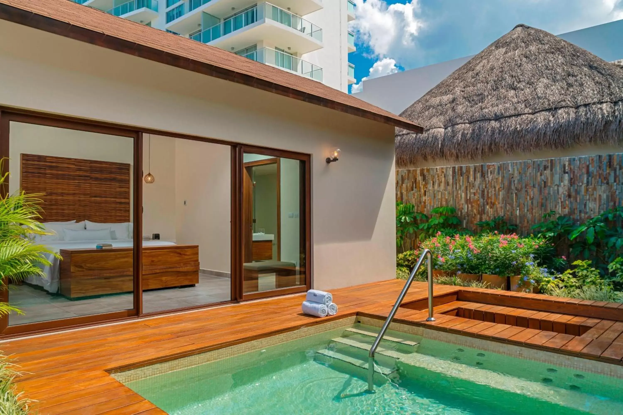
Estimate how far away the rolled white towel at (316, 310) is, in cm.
522.7
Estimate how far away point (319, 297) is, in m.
5.348
